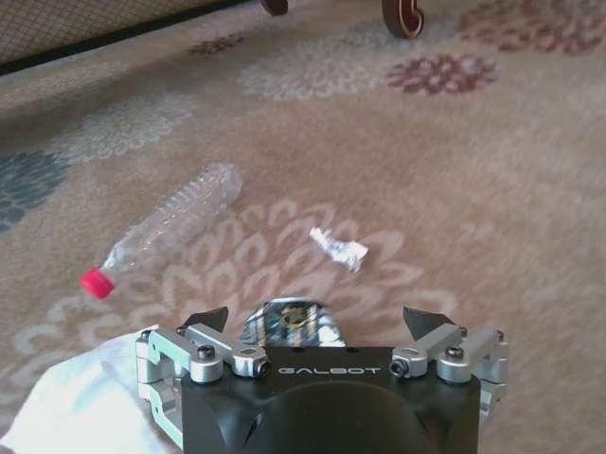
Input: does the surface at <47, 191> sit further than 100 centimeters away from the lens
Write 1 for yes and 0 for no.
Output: 0
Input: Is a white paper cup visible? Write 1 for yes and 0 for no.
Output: 0
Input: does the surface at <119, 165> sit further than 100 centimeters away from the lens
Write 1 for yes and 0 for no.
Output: 0
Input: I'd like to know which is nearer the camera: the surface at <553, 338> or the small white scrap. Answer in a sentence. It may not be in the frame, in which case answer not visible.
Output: Of the surface at <553, 338> and the small white scrap, the shallower in depth is the surface at <553, 338>.
